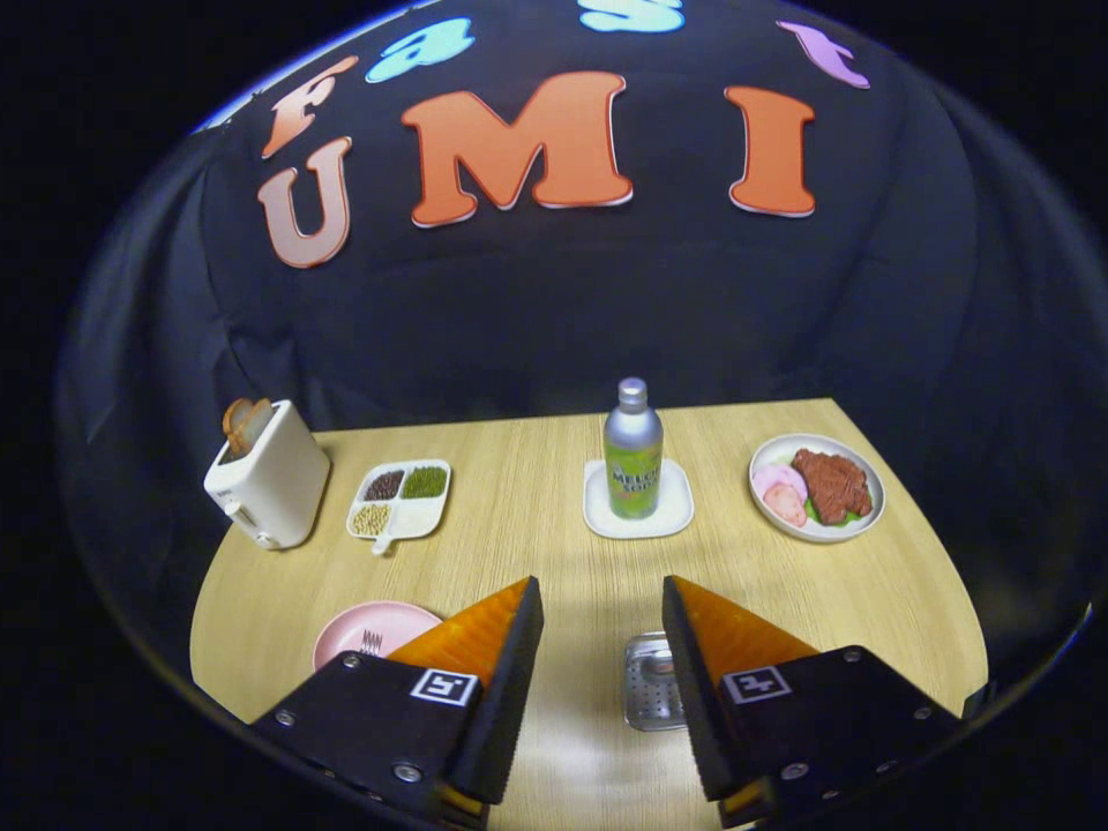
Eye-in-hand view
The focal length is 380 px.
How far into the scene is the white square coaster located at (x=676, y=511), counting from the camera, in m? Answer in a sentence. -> The white square coaster located at (x=676, y=511) sits about 0.463 meters away.
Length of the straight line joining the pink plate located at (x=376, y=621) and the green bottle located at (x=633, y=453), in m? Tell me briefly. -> 0.367 meters or so.
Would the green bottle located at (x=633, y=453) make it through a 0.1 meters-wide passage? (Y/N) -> Y
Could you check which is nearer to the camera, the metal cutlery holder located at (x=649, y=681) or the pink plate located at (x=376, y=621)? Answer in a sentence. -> The metal cutlery holder is in front.
